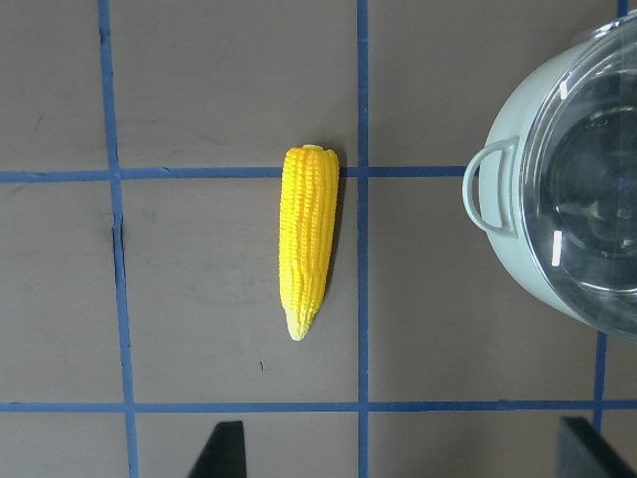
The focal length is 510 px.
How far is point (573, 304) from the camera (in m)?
0.367
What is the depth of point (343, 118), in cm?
48.5
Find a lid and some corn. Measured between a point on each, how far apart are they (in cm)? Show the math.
Lid: pixel (615, 168), depth: about 44.7 cm
Corn: pixel (311, 168), depth: about 44.5 cm
Difference in the image plane: about 26.6 cm
Depth difference = 44.7 - 44.5 = 0.2 cm
Total distance = sqrt(difference in the image plane^2 + depth difference^2) = sqrt(26.6^2 + 0.2^2) = 26.6 cm
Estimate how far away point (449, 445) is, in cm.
52.5
